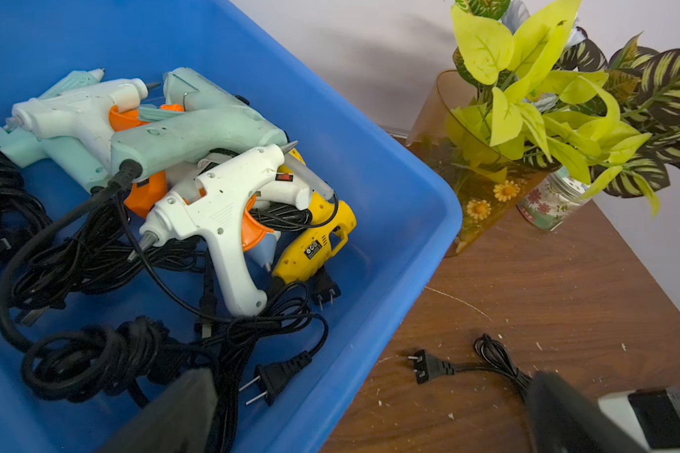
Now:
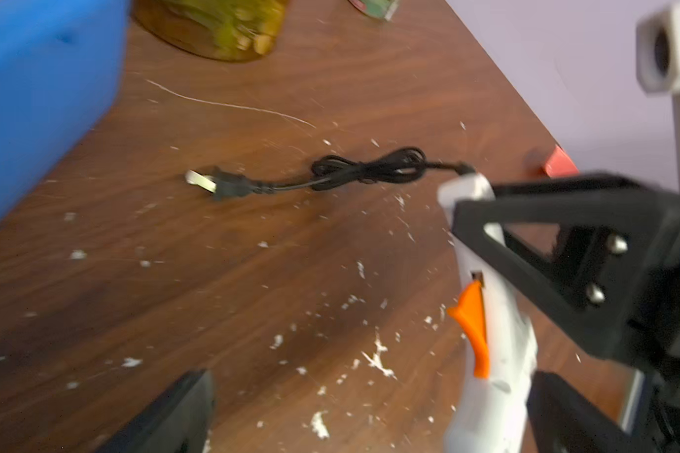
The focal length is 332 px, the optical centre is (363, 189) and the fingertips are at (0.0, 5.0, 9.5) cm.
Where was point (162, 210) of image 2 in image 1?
[392, 364]
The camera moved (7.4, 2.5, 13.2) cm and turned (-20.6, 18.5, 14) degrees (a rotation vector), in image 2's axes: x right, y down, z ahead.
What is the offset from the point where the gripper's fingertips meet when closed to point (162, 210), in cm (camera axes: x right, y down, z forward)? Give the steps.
In image 1: (392, 364)
Lens distortion: small
With the camera's turn undone = (392, 364) rotated by (20.6, -18.5, -14) degrees = (310, 234)
Parallax in x = 310 − 162 = 148 px
Pixels from centre = 310 − 363 = -53 px
Depth = (focal length × move right − pixels from centre × move ahead) / parallax = (332 × 7.4 − (-53) × 13.2) / 148 = (2456.8 − (-699.6)) / 148 = 3156.4 / 148 = 21.3 cm
Right of the camera = (x − centre x) × depth / focal length = (162 − 363) × 21.3 / 332 = -12.9 cm
Down from the camera = (y − centre y) × depth / focal length = (210 − 189) × 21.3 / 332 = 1.3 cm
Offset = (right, down, depth) − fingertips = (-12.9, 1.3, 21.3) − (0.0, 5.0, 9.5) = (-12.9, -3.7, 11.8) cm
Between the fingers? no
